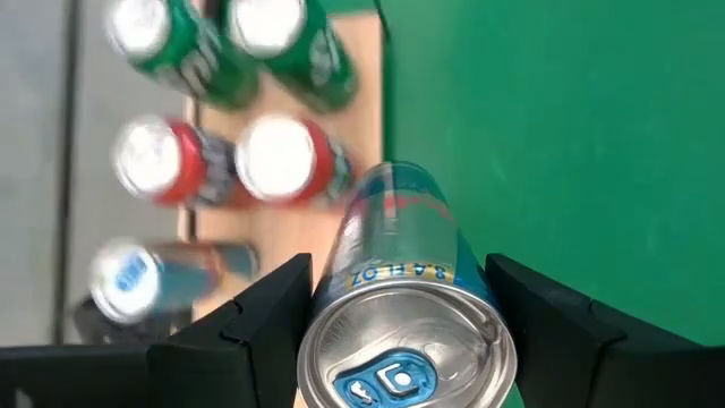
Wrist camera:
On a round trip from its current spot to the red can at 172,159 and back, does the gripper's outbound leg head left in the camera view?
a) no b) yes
b)
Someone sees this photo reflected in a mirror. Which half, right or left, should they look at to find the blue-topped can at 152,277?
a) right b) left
a)
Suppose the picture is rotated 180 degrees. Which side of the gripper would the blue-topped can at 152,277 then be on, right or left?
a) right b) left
a)
